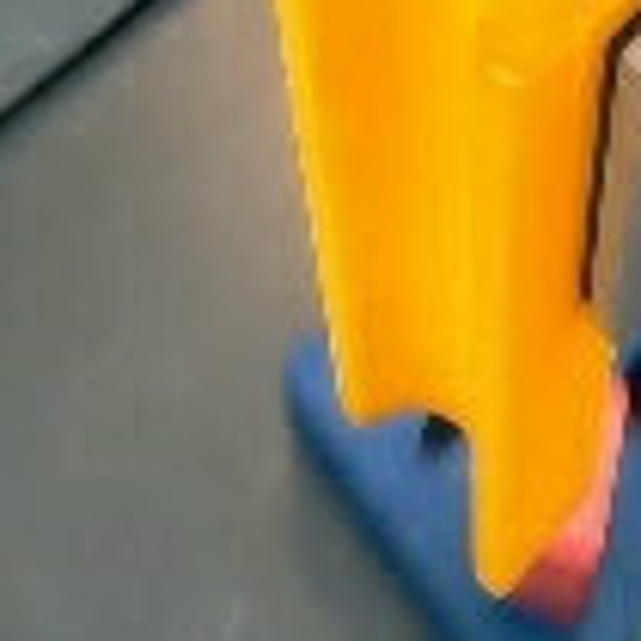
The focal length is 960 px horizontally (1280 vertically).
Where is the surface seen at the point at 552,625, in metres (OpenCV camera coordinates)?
(0.089, 0.088, 0.357)

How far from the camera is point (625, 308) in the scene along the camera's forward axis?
12.2 centimetres

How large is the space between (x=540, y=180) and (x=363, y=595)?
32.8 centimetres

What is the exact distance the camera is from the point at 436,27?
0.438 ft

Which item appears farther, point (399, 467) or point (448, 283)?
point (399, 467)

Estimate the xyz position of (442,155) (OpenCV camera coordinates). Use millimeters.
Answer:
(19, -19, 147)

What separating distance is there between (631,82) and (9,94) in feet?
1.672

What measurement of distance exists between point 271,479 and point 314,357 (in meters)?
0.059

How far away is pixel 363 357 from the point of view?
0.181 m

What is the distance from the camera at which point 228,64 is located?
0.574 m

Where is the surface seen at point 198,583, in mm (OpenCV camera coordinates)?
(-53, 88, 437)

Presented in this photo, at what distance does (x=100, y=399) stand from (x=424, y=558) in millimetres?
187

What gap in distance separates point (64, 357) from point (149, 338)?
42 mm

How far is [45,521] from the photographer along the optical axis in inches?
18.07

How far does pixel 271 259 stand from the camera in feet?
1.673

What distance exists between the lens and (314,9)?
0.135 metres

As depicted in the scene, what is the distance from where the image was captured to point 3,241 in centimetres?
53.3

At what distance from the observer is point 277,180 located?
20.94 inches

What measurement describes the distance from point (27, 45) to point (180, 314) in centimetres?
16.1

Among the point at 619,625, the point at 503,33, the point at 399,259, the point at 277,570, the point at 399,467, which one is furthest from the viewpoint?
the point at 277,570

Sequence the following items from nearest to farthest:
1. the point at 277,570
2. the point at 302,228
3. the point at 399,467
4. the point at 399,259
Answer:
the point at 399,259, the point at 399,467, the point at 277,570, the point at 302,228

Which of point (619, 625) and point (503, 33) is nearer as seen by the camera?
point (503, 33)
